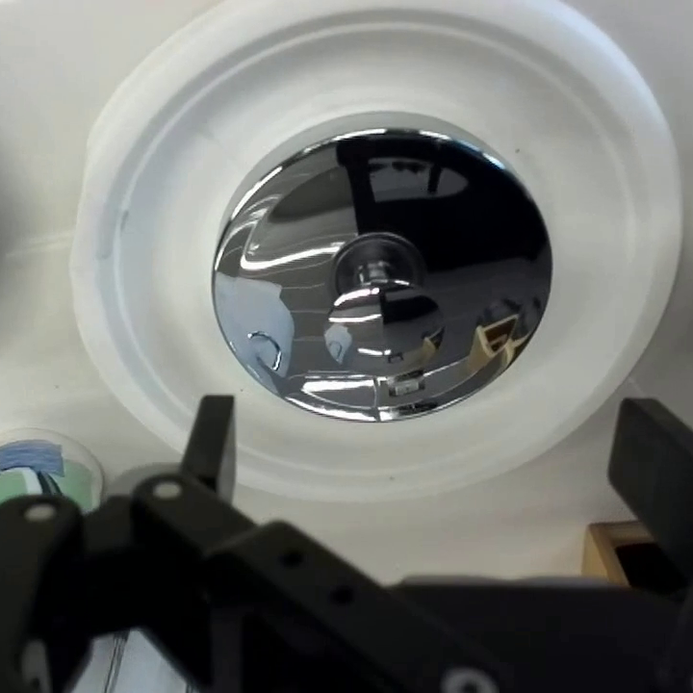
would the lid @ (380, 338) be more than 0.072m across
Answer yes or no.
yes
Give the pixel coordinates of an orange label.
I can't answer that: there isn't an orange label in the photo.
Where in the image do you see the plate, and how far from the camera (in metres)?
(140, 242), 0.268m
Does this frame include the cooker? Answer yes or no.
no
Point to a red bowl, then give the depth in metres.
I can't find the red bowl in this picture.
